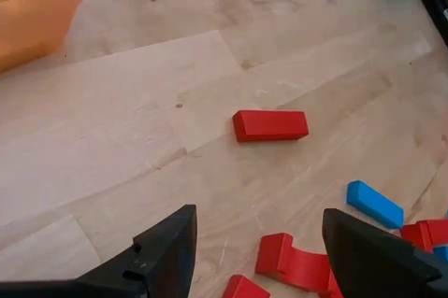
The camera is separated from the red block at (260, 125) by 26.9 cm.
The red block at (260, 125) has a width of 2.7 cm.
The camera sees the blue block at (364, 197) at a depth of 31.5 cm.
